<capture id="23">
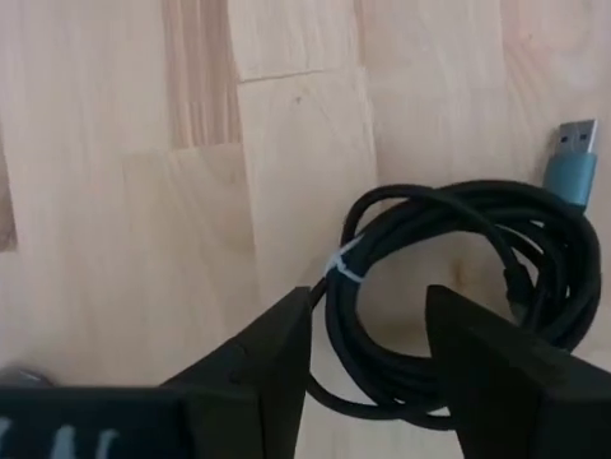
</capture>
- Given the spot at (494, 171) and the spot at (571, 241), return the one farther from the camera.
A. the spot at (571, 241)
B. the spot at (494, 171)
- B
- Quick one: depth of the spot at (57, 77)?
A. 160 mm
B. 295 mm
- A
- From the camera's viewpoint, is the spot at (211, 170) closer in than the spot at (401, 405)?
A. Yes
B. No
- B
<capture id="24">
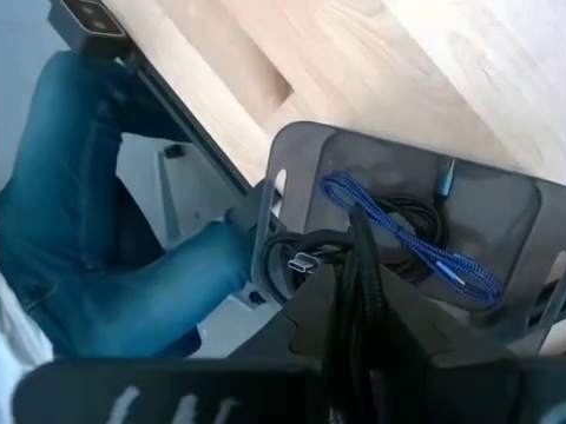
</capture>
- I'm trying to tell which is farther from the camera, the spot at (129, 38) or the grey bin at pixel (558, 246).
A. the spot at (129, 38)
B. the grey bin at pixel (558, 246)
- A
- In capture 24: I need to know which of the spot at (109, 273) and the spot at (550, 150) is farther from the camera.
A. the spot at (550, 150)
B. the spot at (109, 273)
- B
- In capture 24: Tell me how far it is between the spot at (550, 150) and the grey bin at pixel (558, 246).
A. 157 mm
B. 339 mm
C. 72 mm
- C
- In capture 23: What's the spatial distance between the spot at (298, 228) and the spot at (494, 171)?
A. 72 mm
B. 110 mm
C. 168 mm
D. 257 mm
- A
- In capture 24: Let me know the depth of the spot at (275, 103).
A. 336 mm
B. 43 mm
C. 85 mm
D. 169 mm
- A
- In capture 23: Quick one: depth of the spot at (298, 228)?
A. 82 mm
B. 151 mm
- B
